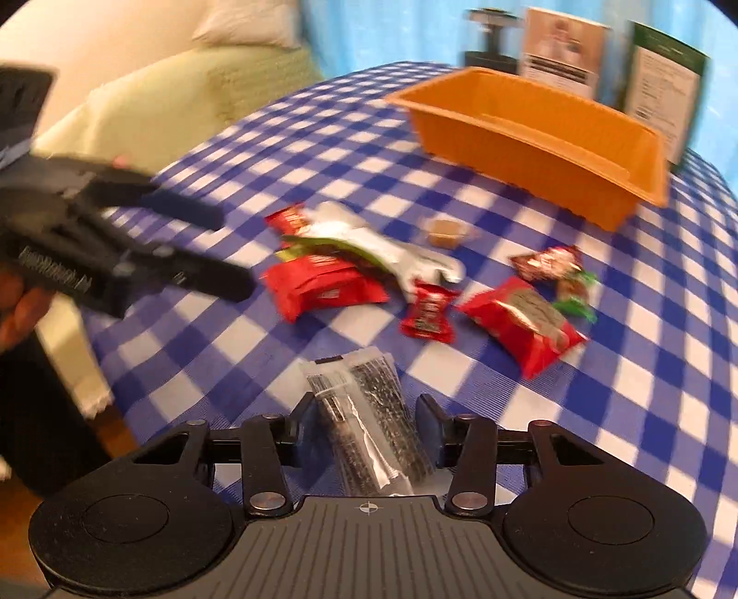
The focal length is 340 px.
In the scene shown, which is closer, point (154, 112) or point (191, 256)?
point (191, 256)

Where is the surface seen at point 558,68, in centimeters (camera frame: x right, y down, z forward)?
(31.1, -41.0, 38.8)

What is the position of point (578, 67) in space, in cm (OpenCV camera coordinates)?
(33.6, -40.3, 36.1)

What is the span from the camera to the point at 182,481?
5.8 centimetres

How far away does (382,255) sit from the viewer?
21.0 cm

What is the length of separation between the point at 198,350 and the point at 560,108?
0.469 metres

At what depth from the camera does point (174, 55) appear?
3.015 ft

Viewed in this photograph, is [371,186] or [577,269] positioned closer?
[577,269]

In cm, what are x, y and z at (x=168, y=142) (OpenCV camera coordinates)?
(-77.8, -69.4, 105.8)

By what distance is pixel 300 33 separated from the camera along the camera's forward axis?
3.678 ft

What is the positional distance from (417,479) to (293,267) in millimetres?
143

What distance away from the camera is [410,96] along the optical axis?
0.305 m

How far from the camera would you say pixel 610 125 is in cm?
29.0

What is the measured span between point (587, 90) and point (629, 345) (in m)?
0.472

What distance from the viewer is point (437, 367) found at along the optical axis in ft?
0.613

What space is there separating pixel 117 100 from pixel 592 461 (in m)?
1.516

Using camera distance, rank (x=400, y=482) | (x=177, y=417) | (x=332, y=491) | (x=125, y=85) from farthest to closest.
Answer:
(x=125, y=85) → (x=177, y=417) → (x=332, y=491) → (x=400, y=482)

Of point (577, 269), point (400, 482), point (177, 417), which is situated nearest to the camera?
point (400, 482)

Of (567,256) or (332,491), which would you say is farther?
(567,256)

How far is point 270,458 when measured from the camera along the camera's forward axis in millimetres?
72

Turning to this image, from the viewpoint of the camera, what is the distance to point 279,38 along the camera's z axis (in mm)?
1029

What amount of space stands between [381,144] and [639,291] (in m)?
0.305

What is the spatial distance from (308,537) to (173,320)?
222mm
